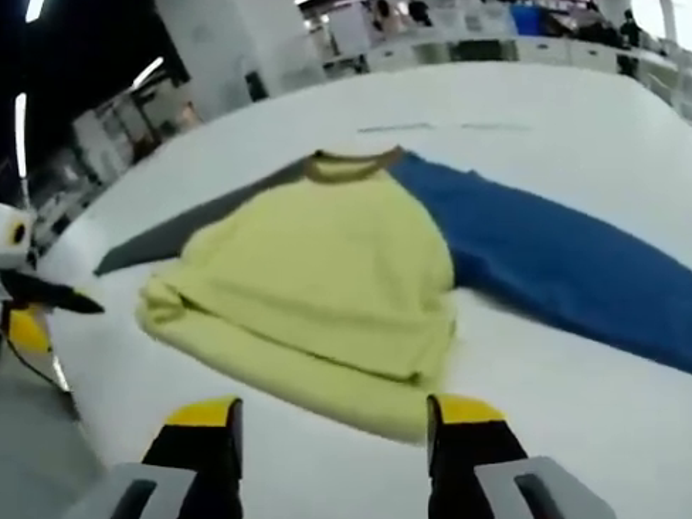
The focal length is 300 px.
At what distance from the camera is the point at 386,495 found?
114 millimetres

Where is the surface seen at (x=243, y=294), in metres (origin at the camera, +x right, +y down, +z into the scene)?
(-0.090, 0.030, 0.253)

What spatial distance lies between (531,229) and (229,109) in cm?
331.8

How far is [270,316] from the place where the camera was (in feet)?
0.73

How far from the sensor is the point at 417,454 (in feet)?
0.41

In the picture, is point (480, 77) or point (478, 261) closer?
point (478, 261)

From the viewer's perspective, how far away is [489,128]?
0.36 meters

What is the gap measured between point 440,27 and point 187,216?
7.386 ft

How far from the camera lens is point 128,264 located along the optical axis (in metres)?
0.40

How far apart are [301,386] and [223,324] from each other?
10.0 centimetres

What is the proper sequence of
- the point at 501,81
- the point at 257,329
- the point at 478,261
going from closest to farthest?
the point at 478,261
the point at 257,329
the point at 501,81

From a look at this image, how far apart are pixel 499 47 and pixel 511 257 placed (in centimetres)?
323.6

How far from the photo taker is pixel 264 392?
7.13 inches

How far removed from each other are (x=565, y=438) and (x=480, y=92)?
606 millimetres

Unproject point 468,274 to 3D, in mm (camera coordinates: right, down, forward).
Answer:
(85, 10, 197)

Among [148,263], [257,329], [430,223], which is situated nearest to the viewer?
[257,329]

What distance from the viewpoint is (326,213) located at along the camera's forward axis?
1.010 feet

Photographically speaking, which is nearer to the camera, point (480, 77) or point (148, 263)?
point (148, 263)

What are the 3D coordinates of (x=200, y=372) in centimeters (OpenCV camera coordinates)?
(-11.5, 8.9, 20.7)

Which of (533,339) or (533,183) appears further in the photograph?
(533,183)

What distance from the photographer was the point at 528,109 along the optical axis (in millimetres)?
390

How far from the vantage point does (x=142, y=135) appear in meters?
4.50

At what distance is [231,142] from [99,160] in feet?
17.84
